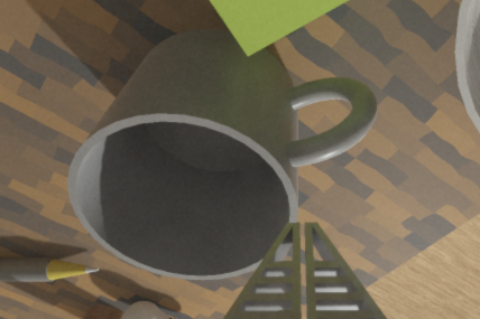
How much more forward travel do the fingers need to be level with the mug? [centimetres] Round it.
12
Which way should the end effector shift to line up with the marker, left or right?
left
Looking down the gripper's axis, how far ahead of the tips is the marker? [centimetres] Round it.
11
